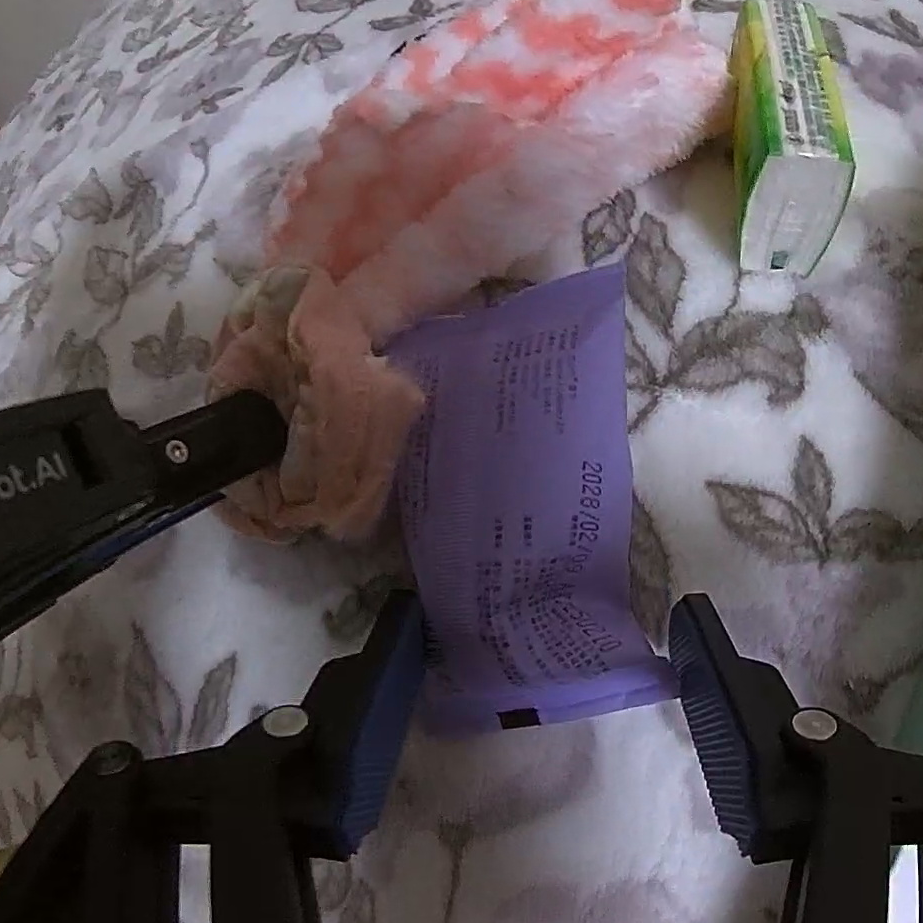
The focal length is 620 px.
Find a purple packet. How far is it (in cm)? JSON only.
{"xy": [517, 467], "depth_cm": 11.7}
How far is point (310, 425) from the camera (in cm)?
11.8
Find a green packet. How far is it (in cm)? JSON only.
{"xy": [789, 142], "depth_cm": 10.7}
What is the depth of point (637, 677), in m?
0.118
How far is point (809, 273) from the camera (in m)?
0.147
